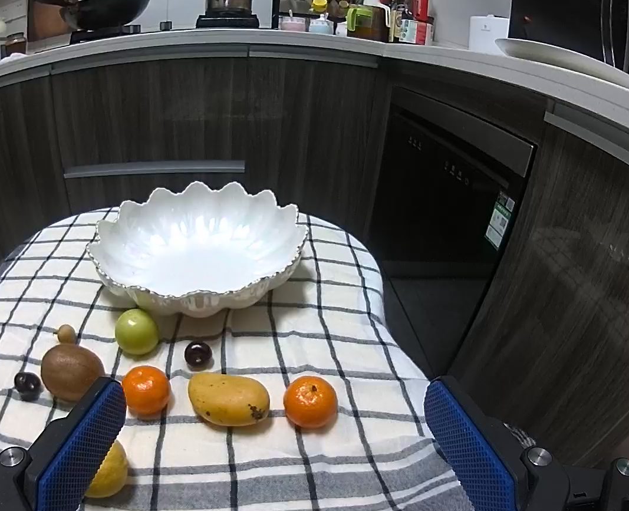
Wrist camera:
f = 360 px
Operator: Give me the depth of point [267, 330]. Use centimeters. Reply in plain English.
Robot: Measured from the camera, point [267, 330] is 40.1 centimeters away.
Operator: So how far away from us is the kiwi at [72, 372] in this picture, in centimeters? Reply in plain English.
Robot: The distance from the camera to the kiwi at [72, 372] comes out to 25.7 centimeters.
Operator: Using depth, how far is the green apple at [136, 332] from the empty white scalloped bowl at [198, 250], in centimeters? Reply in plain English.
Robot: In the real scene, the green apple at [136, 332] and the empty white scalloped bowl at [198, 250] are separated by 20.4 centimeters, point to point.
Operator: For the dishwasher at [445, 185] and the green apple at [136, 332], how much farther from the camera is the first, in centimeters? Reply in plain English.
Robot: The camera's distance to the dishwasher at [445, 185] is greater than its distance to the green apple at [136, 332] by 36.2 centimeters.
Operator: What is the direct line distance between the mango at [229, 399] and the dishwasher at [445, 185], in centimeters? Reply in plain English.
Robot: As the crow flies, the mango at [229, 399] to the dishwasher at [445, 185] is 59.0 centimeters.
